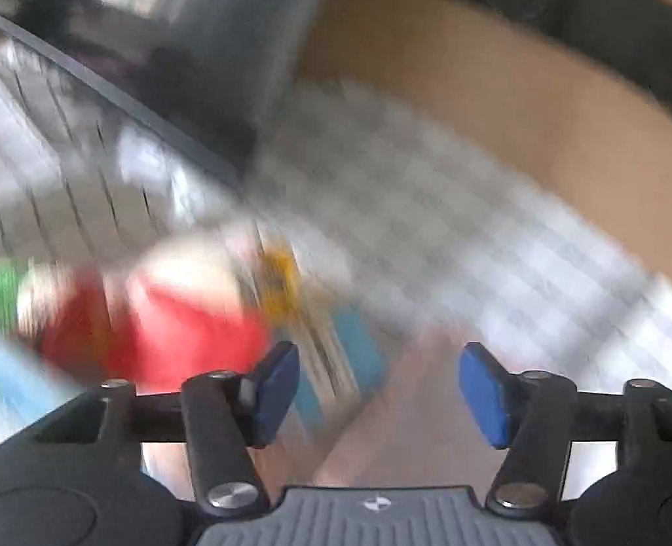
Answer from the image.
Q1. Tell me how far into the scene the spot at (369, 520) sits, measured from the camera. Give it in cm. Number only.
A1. 5.5

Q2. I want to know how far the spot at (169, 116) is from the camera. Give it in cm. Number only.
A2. 43.5

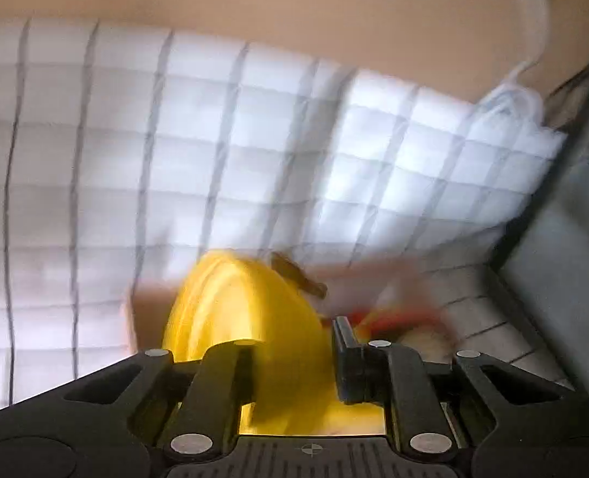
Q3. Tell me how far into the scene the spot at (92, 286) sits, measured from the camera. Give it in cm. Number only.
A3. 24.4

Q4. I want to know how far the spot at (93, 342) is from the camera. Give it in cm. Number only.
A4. 24.4

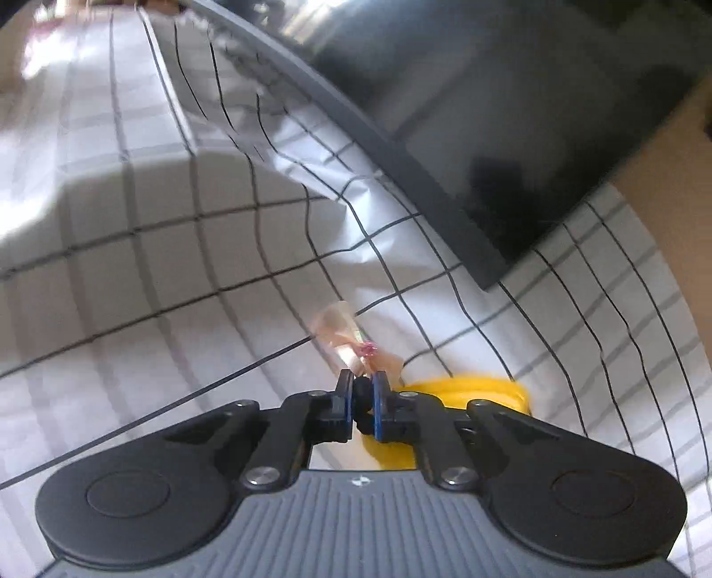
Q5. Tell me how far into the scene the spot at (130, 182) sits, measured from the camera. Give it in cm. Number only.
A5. 14.4

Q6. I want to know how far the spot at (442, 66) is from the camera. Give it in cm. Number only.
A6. 14.7

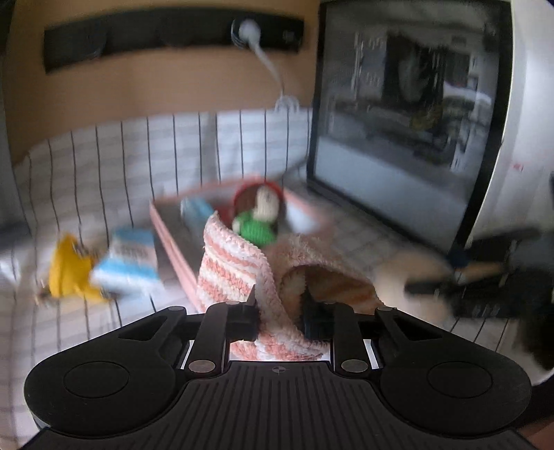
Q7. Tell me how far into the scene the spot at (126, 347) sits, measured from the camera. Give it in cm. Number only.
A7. 6.0

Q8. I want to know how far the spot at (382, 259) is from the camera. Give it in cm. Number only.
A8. 39.2

